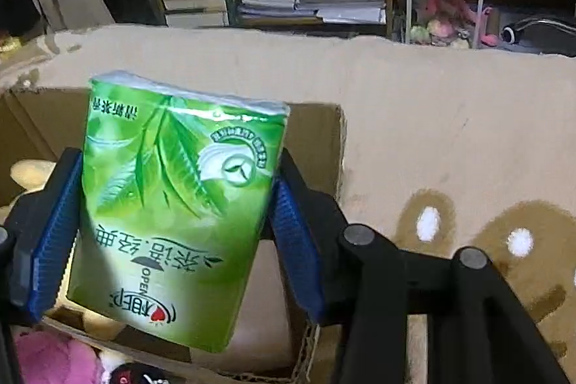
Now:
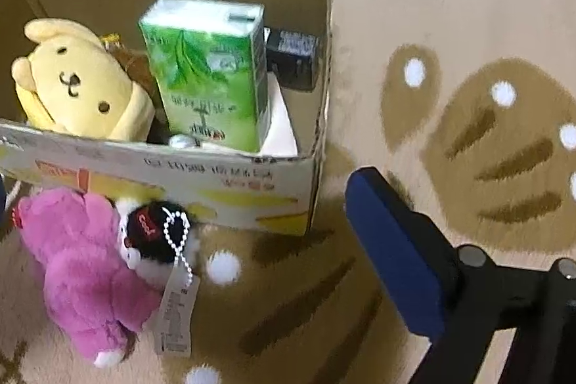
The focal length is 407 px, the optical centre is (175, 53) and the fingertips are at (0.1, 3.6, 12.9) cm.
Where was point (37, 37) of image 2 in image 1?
[24, 182]
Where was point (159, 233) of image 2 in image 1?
out of view
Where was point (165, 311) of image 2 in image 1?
out of view
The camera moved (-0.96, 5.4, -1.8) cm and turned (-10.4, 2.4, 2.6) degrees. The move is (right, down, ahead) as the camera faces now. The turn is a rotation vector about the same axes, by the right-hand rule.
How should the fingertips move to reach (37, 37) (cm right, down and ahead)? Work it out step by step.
Match in image 1: (24, 182)
Lens distortion: too large to triangulate
Depth by eye ≈ 25.6 cm
Right of the camera ≈ -9.1 cm
Down from the camera ≈ -1.1 cm
Offset = (right, down, depth) - fingertips = (-9.1, -1.1, 25.6) - (0.1, 3.6, 12.9) = (-9.2, -4.7, 12.7) cm
If I closed now, would that point be between the fingertips? no
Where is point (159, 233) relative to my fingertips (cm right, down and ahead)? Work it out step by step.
Match in image 1: out of view, so can't triangulate
Depth by eye ≈ 20.4 cm
Right of the camera ≈ -0.9 cm
Down from the camera ≈ 9.7 cm
Offset = (right, down, depth) - fingertips = (-0.9, 9.7, 20.4) - (0.1, 3.6, 12.9) = (-1.0, 6.1, 7.5) cm
If I closed now, would that point be between the fingertips? no
